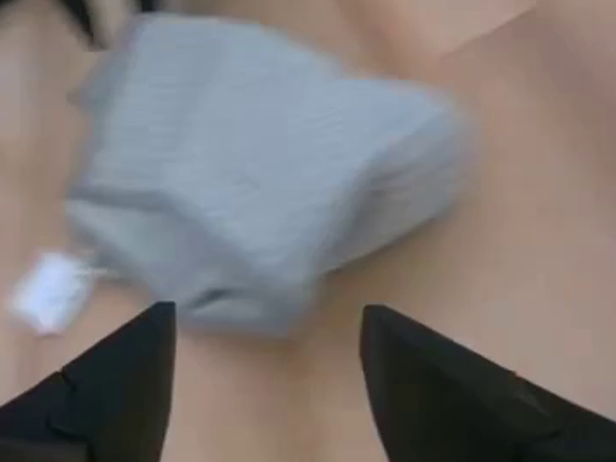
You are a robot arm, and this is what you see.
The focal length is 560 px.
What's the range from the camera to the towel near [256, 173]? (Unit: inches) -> 7.4
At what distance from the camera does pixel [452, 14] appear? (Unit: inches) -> 10.1
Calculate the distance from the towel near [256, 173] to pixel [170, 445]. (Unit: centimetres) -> 10.8
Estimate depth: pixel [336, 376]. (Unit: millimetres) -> 197
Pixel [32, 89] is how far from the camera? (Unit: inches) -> 14.8
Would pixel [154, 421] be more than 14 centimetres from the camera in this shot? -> no
